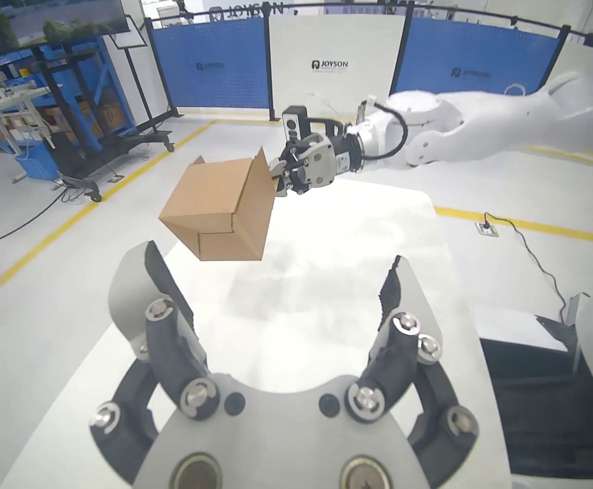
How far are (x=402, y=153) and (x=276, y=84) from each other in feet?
9.977

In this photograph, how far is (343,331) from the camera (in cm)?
35.5

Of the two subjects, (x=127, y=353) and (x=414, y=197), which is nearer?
(x=127, y=353)

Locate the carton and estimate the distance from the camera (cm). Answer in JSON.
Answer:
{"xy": [217, 215], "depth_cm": 19.1}

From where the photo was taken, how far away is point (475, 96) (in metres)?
0.289

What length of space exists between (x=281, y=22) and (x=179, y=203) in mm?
3079

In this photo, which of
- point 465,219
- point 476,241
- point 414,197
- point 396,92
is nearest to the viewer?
point 414,197

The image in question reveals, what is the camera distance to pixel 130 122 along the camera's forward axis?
256.9 centimetres

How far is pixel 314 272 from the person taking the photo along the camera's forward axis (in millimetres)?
438

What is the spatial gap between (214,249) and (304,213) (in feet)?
1.186

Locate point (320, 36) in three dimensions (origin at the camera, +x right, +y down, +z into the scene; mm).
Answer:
(388, -2229, 2210)

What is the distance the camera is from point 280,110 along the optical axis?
9.476ft

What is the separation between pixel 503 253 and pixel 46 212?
3.287 metres

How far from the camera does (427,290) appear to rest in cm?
40.9

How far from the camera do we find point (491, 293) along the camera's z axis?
3.560ft

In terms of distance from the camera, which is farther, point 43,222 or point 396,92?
point 396,92

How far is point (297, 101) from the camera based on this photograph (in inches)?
108.09

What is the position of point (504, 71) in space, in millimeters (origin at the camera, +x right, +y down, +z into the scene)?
(2227, -1786, 1964)
